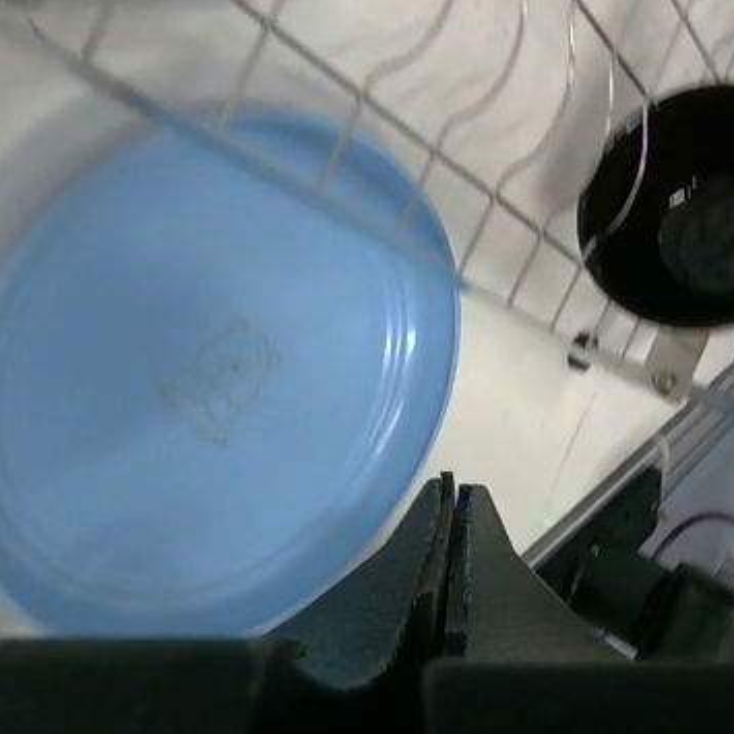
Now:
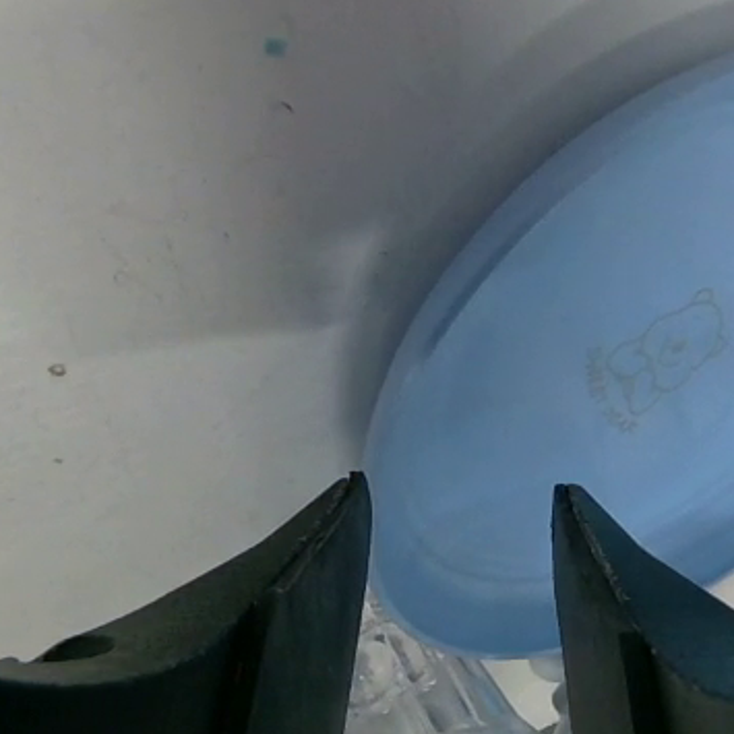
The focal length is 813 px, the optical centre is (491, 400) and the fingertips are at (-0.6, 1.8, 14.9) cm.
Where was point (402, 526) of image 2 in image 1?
[28, 552]
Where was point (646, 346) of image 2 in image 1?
[203, 370]
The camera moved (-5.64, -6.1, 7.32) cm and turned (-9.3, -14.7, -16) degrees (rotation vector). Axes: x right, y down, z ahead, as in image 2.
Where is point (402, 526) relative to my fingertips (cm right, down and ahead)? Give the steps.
Same point in image 1: (28, 552)
Lens distortion: small
With the camera's turn undone = (28, 552) rotated by (9.3, 14.7, 16) degrees = (270, 319)
Shift in y = 319 - 526 = -207 px
Pixels from centre = 319 - 400 = -81 px
Depth = (focal length * move down - pixels from centre * move ahead) / shift = (813 * (-6.1) - (-81) * 7.32) / (-207) = (-4959.3 - (-592.92)) / (-207) = -4366.38 / (-207) = 21.1 cm
Right of the camera = (x - centre x) * depth / focal length = (402 - 491) * 21.1 / 813 = -2.3 cm
Down from the camera = (y - centre y) * depth / focal length = (526 - 400) * 21.1 / 813 = 3.3 cm
Offset = (right, down, depth) - fingertips = (-2.3, 3.3, 21.1) - (-0.6, 1.8, 14.9) = (-1.7, 1.5, 6.2) cm
Between the fingers? no
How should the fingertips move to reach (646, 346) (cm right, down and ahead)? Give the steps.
Same point in image 1: (203, 370)
Lens distortion: small
With the camera's turn undone = (203, 370) rotated by (9.3, 14.7, 16) degrees = (453, 194)
Shift in x = 453 - 646 = -193 px
Pixels from centre = 453 - 491 = -38 px
Depth = (focal length * move right - pixels from centre * move ahead) / shift = (813 * (-5.64) - (-38) * 7.32) / (-193) = (-4585.32 - (-278.16)) / (-193) = -4307.16 / (-193) = 22.3 cm
Right of the camera = (x - centre x) * depth / focal length = (646 - 491) * 22.3 / 813 = 4.3 cm
Down from the camera = (y - centre y) * depth / focal length = (346 - 400) * 22.3 / 813 = -1.5 cm
Offset = (right, down, depth) - fingertips = (4.3, -1.5, 22.3) - (-0.6, 1.8, 14.9) = (4.9, -3.3, 7.4) cm
Between the fingers? no
